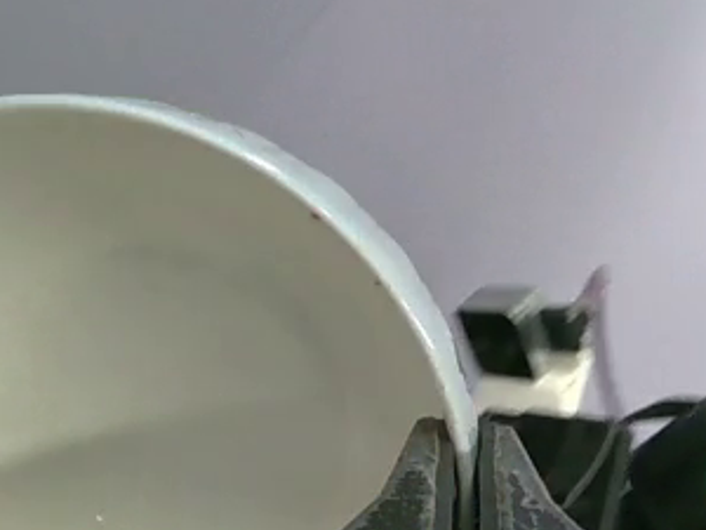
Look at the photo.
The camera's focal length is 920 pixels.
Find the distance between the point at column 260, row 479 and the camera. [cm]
Estimated at 18.6 centimetres.
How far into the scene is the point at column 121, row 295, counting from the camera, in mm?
Approximately 179 millimetres.
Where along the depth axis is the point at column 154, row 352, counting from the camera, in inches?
7.2 inches, roughly.
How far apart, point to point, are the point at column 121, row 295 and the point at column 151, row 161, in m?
roughly 0.033 metres
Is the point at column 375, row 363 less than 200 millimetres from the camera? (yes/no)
Yes.
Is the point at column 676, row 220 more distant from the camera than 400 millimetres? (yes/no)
Yes.
